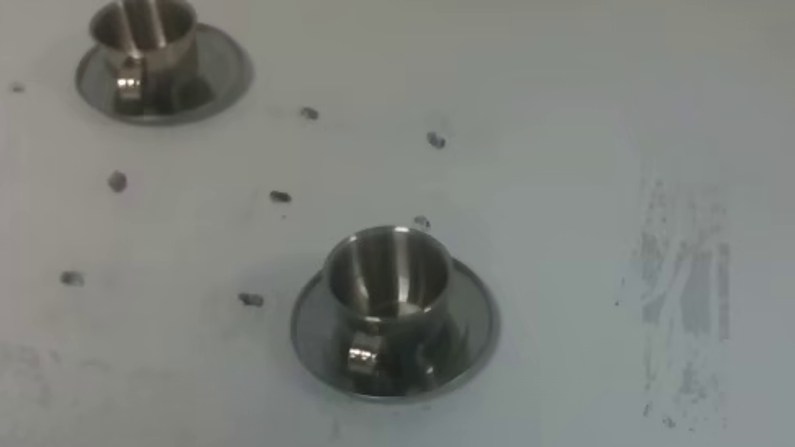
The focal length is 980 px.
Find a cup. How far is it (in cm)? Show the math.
Pixel: (144, 33)
Edges: (105, 52), (196, 52)
Size in pixels = 196 - 105 = 91 px
Physical size ~ 4.9 cm
Depth = focal length * physical size / size in pixels = 980 * 4.9 / 91 = 52.8 cm
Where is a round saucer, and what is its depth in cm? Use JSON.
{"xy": [224, 69], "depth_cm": 58.8}
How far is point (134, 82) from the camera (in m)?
0.554
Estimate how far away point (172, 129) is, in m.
0.562
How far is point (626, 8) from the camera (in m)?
0.662
